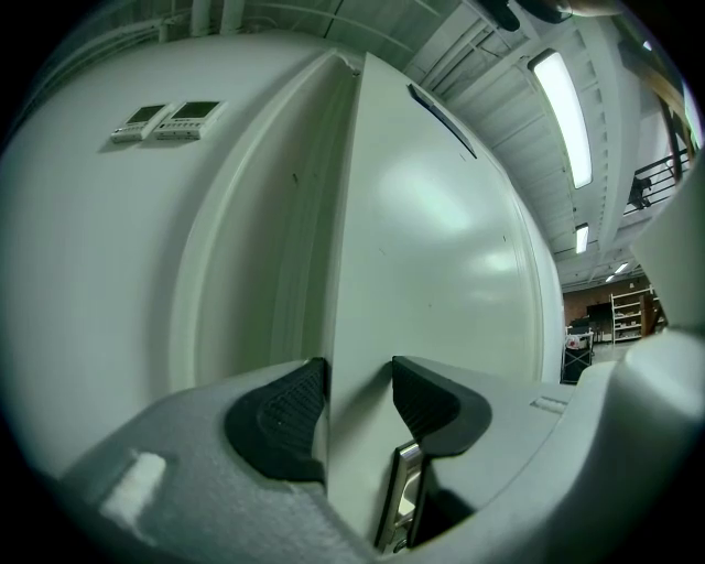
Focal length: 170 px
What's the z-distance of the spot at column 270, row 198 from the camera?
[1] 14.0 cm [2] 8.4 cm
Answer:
1
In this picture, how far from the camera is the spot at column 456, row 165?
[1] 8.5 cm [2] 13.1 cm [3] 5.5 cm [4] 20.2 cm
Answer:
4
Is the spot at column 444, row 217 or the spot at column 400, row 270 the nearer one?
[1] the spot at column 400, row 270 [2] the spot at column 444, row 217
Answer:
1
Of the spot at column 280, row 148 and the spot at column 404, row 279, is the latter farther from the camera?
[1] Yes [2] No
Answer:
2
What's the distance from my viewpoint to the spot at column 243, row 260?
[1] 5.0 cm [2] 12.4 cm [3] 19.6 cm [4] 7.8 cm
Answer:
2
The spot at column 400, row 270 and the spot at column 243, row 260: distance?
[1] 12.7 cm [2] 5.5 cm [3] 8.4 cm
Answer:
1
